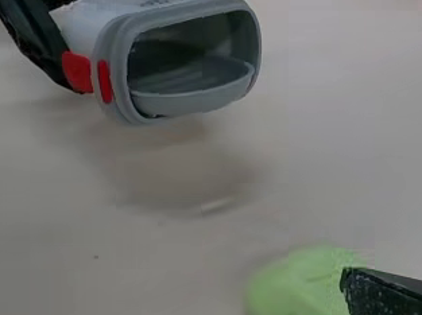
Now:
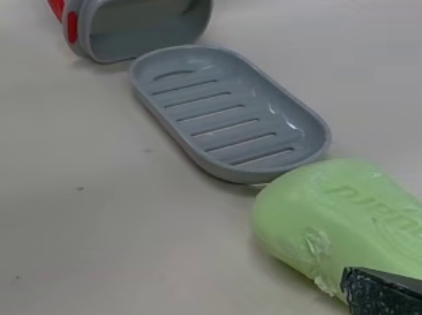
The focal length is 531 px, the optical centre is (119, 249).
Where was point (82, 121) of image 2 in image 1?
[99, 190]
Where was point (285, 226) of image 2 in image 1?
[272, 309]
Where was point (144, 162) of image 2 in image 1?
[153, 233]
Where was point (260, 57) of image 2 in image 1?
[265, 133]
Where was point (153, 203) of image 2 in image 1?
[158, 275]
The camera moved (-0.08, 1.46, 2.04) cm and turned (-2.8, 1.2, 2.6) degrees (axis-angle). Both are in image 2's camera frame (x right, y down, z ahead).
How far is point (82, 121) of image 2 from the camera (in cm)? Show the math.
Match in image 1: (99, 190)
Lens distortion: small
With the camera's turn undone = (99, 190) rotated by (2.8, -1.2, -2.6) degrees = (84, 165)
Disparity in y = 165 - 121 = 44 px
Pixels from centre = 165 - 249 = -84 px
Depth = (focal length * move down - pixels from centre * move ahead) / disparity = (531 * 1.46 - (-84) * 2.04) / 44 = (775.26 - (-171.36)) / 44 = 946.62 / 44 = 21.5 cm
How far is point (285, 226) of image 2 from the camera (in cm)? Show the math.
Match in image 1: (272, 309)
Lens distortion: small
With the camera's turn undone = (272, 309) rotated by (2.8, -1.2, -2.6) degrees = (261, 276)
Disparity in y = 276 - 226 = 50 px
Pixels from centre = 276 - 249 = 27 px
Depth = (focal length * move down - pixels from centre * move ahead) / disparity = (531 * 1.46 - 27 * 2.04) / 50 = (775.26 - 55.08) / 50 = 720.18 / 50 = 14.4 cm
